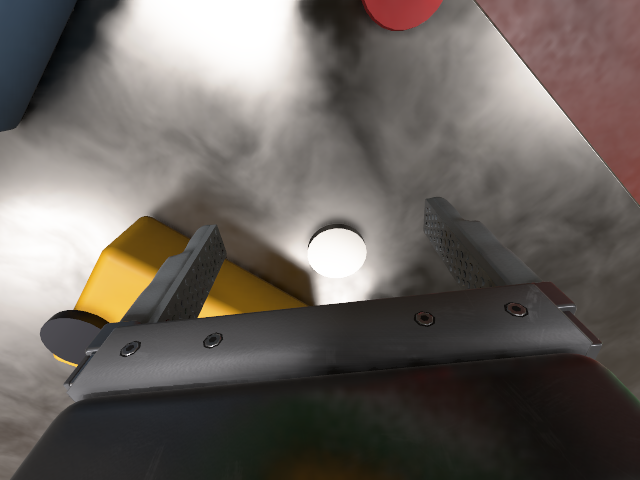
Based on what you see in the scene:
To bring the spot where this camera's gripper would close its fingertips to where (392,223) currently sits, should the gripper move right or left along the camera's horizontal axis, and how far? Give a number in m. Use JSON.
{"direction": "right", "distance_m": 0.059}

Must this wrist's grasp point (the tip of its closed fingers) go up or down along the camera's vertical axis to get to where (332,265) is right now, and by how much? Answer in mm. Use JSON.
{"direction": "down", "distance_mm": 29}

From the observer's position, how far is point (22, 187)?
226 millimetres

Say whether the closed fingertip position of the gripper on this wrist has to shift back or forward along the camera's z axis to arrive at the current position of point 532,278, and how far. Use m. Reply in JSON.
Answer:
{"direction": "back", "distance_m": 0.070}

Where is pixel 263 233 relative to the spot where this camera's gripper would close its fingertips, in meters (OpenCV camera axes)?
(-0.048, 0.001, 0.086)

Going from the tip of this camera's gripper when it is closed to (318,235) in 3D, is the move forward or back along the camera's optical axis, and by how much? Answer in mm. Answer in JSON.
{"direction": "forward", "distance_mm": 79}

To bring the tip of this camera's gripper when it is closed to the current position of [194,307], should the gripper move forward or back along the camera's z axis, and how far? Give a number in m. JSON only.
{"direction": "back", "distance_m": 0.039}

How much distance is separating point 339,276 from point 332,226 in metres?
0.05

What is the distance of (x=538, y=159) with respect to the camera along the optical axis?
22.3 cm

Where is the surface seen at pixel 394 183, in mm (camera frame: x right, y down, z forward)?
(57, -44, 230)

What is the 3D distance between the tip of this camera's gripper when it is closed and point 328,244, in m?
0.09

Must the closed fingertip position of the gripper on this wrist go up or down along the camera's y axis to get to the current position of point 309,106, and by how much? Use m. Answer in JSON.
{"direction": "up", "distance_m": 0.083}

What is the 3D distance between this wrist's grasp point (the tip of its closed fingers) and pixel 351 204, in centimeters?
8.1

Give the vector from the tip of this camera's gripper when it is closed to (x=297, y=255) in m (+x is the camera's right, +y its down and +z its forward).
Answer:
(-0.020, 0.020, 0.098)

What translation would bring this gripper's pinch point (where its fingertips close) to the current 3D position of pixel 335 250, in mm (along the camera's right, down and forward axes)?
(12, 16, 87)

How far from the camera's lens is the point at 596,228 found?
0.25 metres

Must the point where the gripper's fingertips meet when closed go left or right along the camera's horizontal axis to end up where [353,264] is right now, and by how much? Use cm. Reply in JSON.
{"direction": "right", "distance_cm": 2.8}

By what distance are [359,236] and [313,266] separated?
0.05 m

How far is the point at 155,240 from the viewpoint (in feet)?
0.72

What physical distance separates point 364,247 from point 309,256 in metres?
0.05
